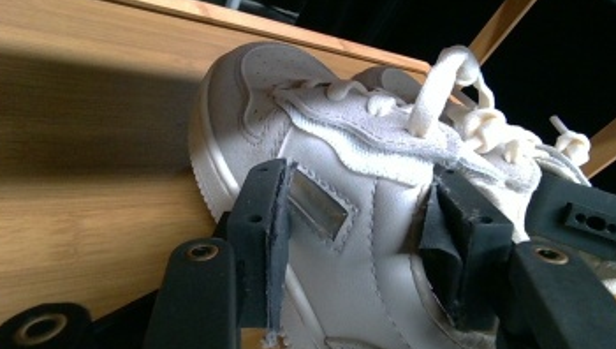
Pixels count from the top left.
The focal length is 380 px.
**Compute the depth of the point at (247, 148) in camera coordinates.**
Maybe 11.9cm.

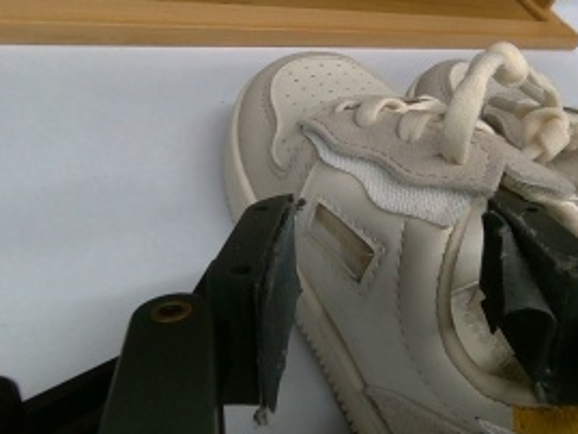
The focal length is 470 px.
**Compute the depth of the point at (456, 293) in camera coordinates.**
Maybe 8.6cm.

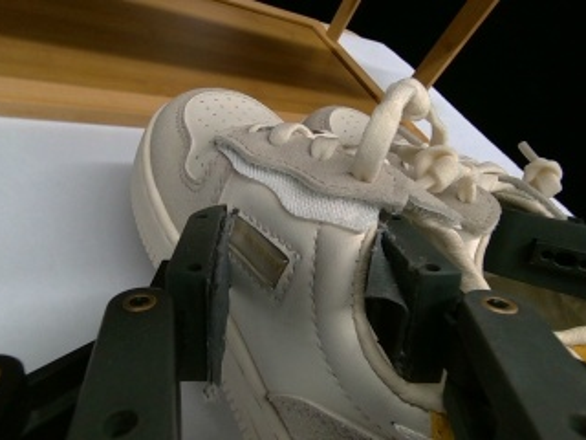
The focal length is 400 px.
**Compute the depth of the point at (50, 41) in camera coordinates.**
Maybe 22.8cm.

